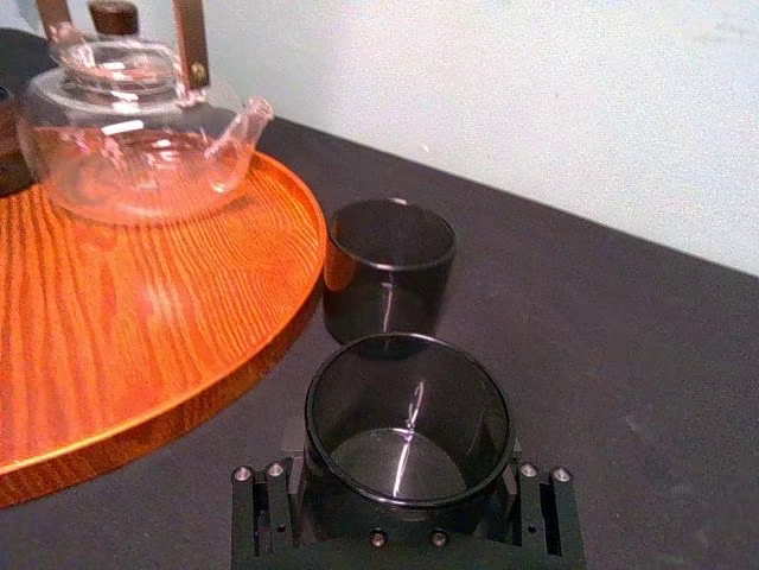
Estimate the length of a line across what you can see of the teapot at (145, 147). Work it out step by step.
Real size ≈ 11.4 cm
Endpoints: (145, 39), (145, 221)
Apparent size = 221 − 39 = 182 px
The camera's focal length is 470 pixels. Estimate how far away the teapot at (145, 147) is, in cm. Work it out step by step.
Depth = focal length × real size ÷ apparent size = 470 × 11.4 ÷ 182 = 29.4 cm
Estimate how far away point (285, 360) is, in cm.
23.8
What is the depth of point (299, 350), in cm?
24.4
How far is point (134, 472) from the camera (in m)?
0.183
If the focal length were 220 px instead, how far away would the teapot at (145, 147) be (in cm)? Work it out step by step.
Depth = focal length × real size ÷ apparent size = 220 × 11.4 ÷ 182 = 13.8 cm
